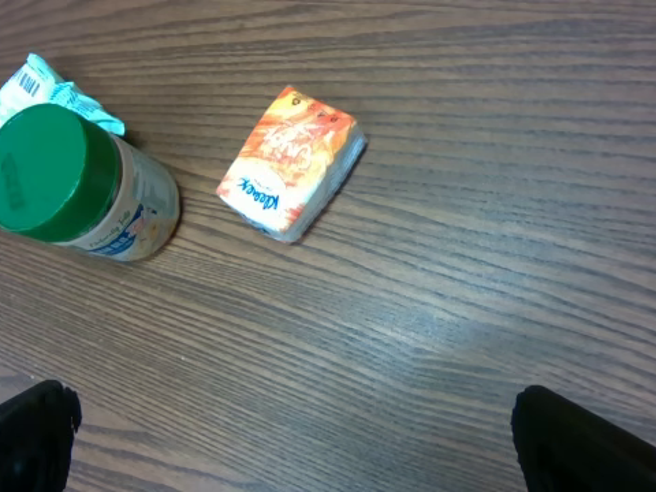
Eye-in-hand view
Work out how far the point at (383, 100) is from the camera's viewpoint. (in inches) 10.3
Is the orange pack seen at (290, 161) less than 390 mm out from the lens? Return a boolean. True
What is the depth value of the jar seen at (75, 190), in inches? 7.7
